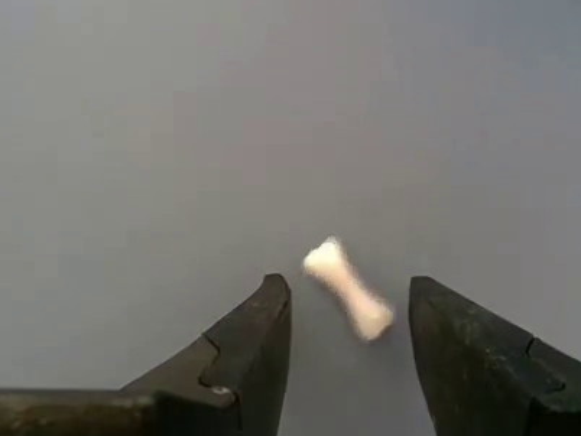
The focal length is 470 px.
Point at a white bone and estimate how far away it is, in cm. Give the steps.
Pixel: (347, 289)
Opposite edges: (315, 248), (384, 331)
Apparent size = √((384 - 315)² + (331 - 248)²) = 108 px
Actual size ≈ 2.8 cm
Depth = focal length · actual size / apparent size = 470 · 2.8 / 108 = 12.2 cm
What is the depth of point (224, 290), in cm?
12.0
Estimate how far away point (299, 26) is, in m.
0.145
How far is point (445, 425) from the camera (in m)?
0.081
